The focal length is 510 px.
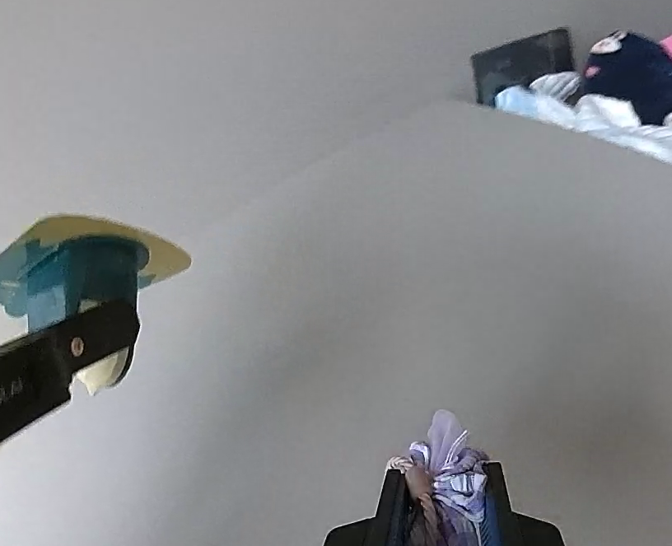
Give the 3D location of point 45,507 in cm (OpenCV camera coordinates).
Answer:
(-17.8, 12.4, 23.9)

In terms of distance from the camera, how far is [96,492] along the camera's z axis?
24.1 centimetres

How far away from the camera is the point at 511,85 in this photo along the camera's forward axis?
547 millimetres

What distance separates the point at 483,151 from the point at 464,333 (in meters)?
0.201

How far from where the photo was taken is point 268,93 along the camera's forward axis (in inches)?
17.04

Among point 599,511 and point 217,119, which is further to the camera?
point 217,119

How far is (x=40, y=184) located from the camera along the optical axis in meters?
0.361

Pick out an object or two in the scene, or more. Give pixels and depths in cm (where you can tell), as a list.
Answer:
- crumpled purple-and-white wrapper (446, 514): 10.8 cm
- white table (526, 299): 25.3 cm
- cup (67, 273)

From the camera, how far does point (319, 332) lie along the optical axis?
28.6cm

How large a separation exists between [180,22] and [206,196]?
0.513ft

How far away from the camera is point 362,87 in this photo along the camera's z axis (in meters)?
0.473

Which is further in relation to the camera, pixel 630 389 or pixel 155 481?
pixel 155 481

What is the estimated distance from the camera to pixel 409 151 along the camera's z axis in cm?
43.1

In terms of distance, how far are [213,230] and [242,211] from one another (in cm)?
3.0

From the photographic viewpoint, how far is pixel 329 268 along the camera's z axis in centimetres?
33.1

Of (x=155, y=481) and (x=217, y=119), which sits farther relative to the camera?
(x=217, y=119)

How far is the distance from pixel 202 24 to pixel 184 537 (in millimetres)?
368

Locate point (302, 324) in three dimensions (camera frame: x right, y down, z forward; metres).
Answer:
(-0.020, 0.030, 0.295)
